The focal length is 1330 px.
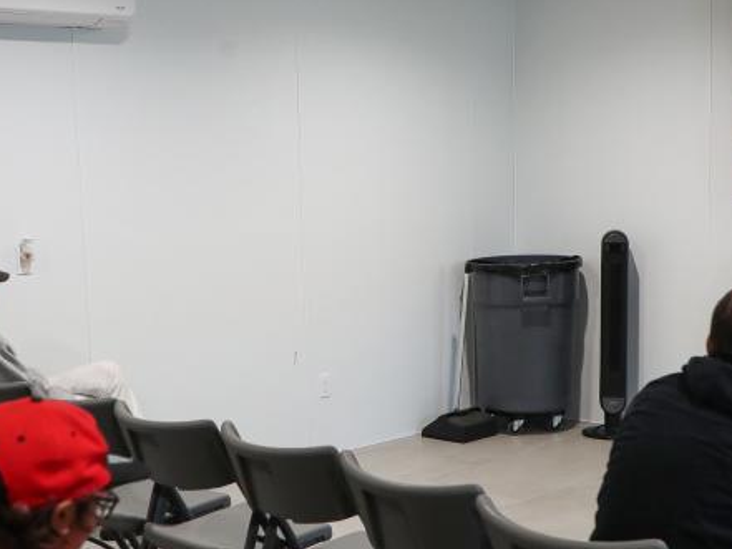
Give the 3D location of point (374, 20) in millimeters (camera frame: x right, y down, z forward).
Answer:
(42, -1363, 7247)

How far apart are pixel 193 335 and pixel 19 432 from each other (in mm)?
4610

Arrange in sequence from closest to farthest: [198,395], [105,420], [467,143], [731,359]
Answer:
1. [731,359]
2. [105,420]
3. [198,395]
4. [467,143]

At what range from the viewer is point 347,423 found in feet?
23.7

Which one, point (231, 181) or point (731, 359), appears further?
point (231, 181)

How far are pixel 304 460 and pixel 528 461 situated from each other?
146 inches

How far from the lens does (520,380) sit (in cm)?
740

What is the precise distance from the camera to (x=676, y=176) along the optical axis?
24.0 ft

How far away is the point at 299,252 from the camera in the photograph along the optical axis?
22.8 ft

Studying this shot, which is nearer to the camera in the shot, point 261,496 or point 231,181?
point 261,496

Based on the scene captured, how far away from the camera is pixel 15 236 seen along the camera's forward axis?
5764 mm

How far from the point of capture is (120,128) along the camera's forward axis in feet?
20.2

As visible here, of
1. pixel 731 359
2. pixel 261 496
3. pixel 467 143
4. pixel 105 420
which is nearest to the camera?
pixel 731 359

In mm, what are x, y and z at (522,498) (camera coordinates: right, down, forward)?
(715, 1028, 6059)

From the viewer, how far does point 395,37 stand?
7356 millimetres

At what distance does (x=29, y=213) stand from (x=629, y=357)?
11.6 feet

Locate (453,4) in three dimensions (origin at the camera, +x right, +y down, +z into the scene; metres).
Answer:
(0.50, -1.53, 7.64)

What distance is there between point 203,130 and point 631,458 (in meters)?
4.13

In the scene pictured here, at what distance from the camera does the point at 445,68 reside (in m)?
7.62

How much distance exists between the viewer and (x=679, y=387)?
2.78 m

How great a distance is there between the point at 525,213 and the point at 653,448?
5415 millimetres

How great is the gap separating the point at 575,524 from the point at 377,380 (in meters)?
2.03

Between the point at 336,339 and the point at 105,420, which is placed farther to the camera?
the point at 336,339
